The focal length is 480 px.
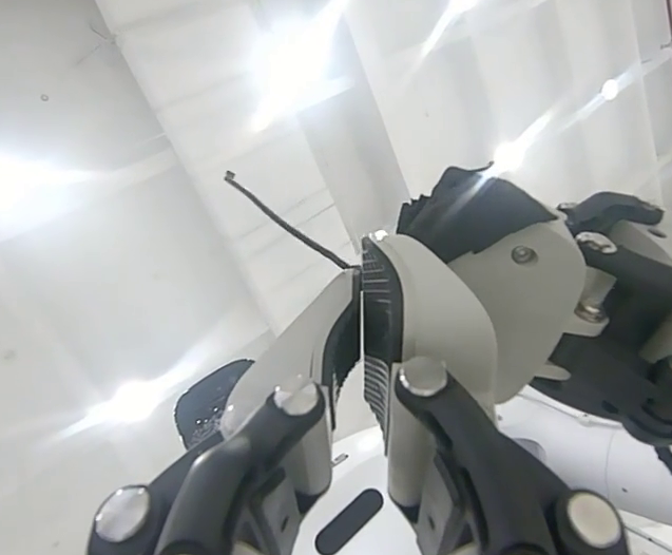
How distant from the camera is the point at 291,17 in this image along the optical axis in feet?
9.543

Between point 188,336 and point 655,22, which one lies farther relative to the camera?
point 655,22

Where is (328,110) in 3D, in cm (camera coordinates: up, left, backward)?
(112.1, 3.6, -310.8)

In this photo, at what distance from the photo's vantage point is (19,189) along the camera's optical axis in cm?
229.5

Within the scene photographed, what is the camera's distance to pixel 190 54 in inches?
95.48

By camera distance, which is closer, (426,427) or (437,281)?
(426,427)

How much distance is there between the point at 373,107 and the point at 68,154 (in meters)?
1.794

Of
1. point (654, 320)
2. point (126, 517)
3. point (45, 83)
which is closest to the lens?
point (126, 517)

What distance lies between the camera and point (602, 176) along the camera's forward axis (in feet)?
14.668

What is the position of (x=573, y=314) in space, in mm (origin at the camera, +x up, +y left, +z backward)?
(-11, -71, -137)

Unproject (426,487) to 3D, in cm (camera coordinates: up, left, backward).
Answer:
(-4.3, -1.9, -9.8)

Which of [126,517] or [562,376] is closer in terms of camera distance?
[126,517]

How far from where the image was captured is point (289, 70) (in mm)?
2772

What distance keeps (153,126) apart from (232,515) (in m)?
2.797

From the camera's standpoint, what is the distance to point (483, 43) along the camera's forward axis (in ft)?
11.465

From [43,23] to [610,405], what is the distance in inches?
116.72

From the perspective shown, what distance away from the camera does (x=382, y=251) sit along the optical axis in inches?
4.91

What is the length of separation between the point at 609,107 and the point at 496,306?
17.044 ft

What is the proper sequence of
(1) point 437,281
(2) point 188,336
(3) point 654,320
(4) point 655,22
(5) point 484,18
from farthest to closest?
1. (4) point 655,22
2. (5) point 484,18
3. (2) point 188,336
4. (3) point 654,320
5. (1) point 437,281

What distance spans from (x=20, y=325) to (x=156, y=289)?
638 mm

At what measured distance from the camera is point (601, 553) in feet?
0.227

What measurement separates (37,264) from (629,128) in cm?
515.1

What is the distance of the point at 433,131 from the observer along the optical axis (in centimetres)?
339.1
